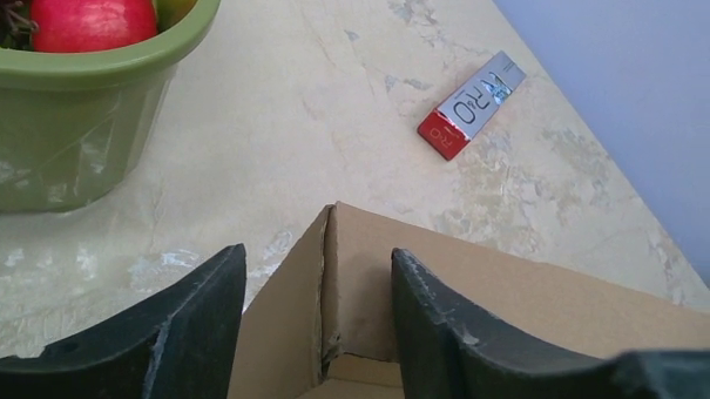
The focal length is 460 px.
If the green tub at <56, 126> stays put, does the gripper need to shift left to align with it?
Yes.
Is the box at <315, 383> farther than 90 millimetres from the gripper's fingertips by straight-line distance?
No.
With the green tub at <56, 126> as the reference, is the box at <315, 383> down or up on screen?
Down.
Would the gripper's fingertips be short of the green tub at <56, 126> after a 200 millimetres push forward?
No.
